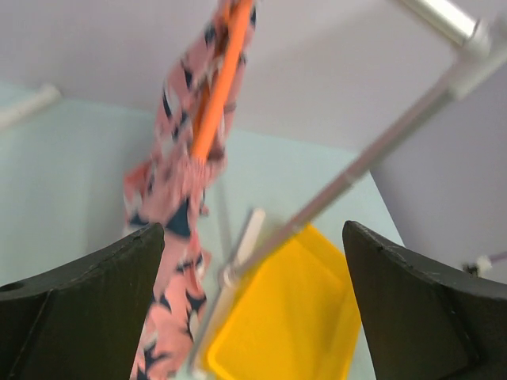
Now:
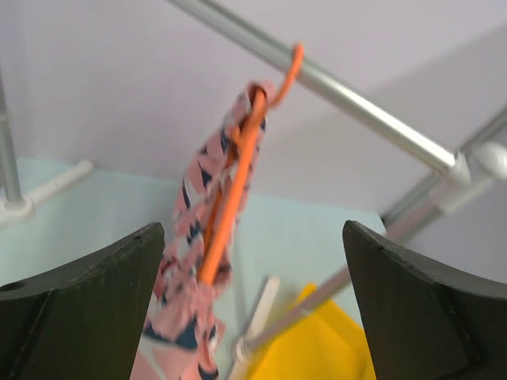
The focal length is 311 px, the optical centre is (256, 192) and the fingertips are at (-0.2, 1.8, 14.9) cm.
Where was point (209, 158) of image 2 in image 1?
[192, 57]
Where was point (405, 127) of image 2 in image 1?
out of view
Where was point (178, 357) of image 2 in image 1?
[170, 244]
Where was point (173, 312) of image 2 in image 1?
[162, 194]
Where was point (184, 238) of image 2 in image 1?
[168, 136]
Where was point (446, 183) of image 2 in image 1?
[460, 59]
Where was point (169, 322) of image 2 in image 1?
[158, 206]
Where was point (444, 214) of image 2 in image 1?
[455, 98]
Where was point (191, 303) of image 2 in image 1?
[183, 182]
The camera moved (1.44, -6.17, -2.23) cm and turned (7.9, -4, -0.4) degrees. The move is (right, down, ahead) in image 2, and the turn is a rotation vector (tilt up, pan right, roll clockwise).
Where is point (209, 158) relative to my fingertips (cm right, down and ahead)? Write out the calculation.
Match in image 1: (192, 57)
Lens distortion: small
Corrected for the turn = (192, 57) rotated by (-7.9, 4, 0.4) degrees = (218, 106)
Disparity in y = 106 − 158 = -52 px
Pixels from centre = 106 − 192 = -86 px
Depth = (focal length × move down − pixels from centre × move ahead) / disparity = (311 × (-6.17) − (-86) × (-2.23)) / (-52) = (-1918.87 − 191.78) / (-52) = -2110.65 / (-52) = 40.6 cm
Right of the camera = (x − centre x) × depth / focal length = (209 − 256) × 40.6 / 311 = -6.1 cm
Down from the camera = (y − centre y) × depth / focal length = (158 − 192) × 40.6 / 311 = -4.4 cm
From the fingertips = (right, down, depth) − fingertips = (-6.1, -4.4, 40.6) − (-0.2, 1.8, 14.9) = (-5.9, -6.2, 25.7) cm
Between the fingers? no
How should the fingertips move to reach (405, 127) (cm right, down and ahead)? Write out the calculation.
Match in image 1: out of view, so can't triangulate
Estimated depth ≈ 24.9 cm
Right of the camera ≈ 12.1 cm
Down from the camera ≈ -5.3 cm
From the fingertips = (right, down, depth) − fingertips = (12.1, -5.3, 24.9) − (-0.2, 1.8, 14.9) = (12.3, -7.1, 10.0) cm
Between the fingers? no
